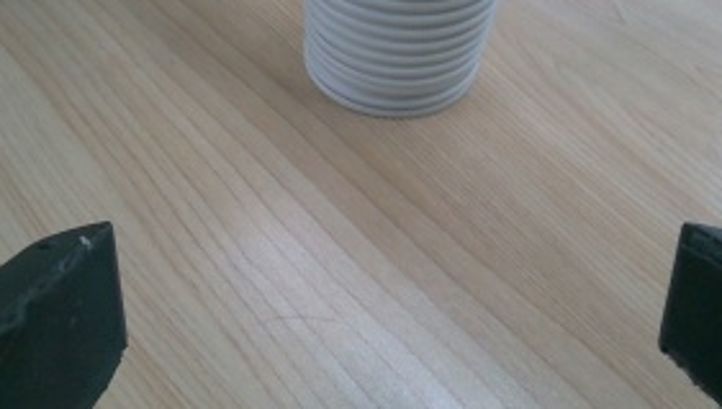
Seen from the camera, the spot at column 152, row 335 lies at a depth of 16.0 centimeters.
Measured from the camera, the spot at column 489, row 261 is 18.2 centimeters away.
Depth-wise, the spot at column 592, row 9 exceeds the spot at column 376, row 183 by 7.2 centimeters.
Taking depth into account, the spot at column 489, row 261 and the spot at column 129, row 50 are 16.9 centimeters apart.
